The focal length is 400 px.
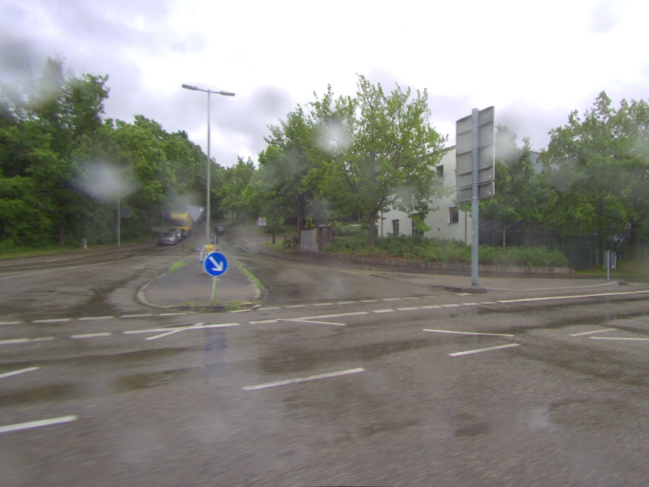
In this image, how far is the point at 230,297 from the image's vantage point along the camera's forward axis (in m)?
10.2

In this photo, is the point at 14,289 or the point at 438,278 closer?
the point at 14,289

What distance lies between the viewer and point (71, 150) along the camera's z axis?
2802cm

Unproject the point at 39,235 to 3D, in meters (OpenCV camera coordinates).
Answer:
(-20.67, -0.56, 30.48)

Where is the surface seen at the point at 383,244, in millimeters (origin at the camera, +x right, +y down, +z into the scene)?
(4713, 112, 31462)

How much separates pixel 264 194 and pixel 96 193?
14.1 metres

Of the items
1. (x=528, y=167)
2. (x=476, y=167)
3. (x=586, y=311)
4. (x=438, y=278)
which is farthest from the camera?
(x=528, y=167)

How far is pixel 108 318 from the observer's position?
7780mm

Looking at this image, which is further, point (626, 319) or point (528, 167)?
point (528, 167)

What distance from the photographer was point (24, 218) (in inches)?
1122

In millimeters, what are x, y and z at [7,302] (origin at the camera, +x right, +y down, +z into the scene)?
(-7292, 1314, 9676)

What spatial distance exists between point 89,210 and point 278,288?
30050mm

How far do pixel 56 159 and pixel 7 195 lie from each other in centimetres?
367

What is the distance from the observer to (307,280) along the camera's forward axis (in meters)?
16.1

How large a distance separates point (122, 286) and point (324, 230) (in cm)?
2350

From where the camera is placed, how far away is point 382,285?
13.9m

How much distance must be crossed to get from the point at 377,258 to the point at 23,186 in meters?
23.9

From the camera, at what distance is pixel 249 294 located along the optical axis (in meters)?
10.2

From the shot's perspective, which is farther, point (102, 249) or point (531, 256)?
point (102, 249)

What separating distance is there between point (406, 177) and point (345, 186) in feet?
18.3

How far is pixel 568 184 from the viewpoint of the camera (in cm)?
2515

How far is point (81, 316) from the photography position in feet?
25.4

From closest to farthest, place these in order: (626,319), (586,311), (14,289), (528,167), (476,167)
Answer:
(626,319), (586,311), (14,289), (476,167), (528,167)
